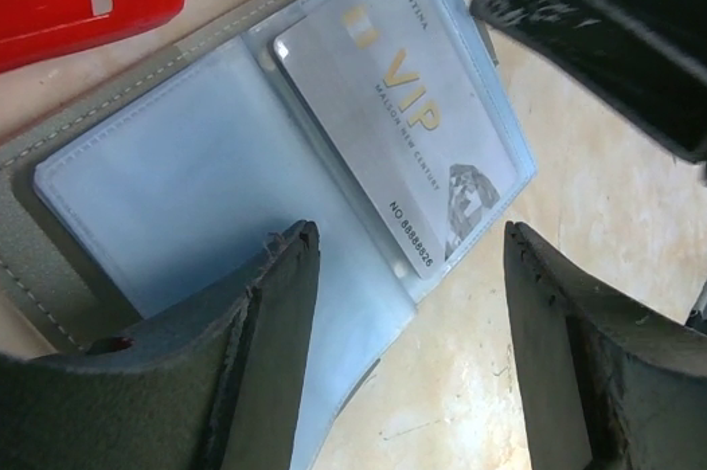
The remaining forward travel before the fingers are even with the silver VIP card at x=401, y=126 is 4 centimeters.
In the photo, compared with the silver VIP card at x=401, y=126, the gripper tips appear lower.
